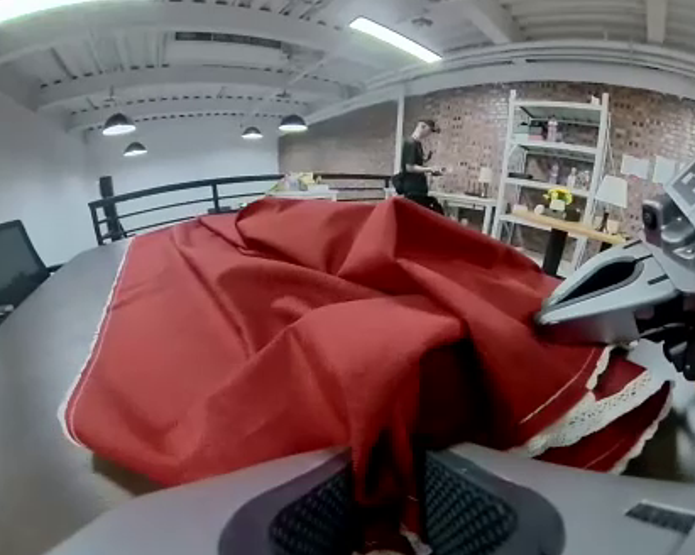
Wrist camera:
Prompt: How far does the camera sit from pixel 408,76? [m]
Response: Around 3.43 metres.

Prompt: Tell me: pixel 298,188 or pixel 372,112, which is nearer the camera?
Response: Pixel 298,188 is nearer the lens.

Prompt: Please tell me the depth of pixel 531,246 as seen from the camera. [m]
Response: Around 2.78 metres.

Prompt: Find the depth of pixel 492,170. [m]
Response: It's roughly 2.93 metres from the lens.

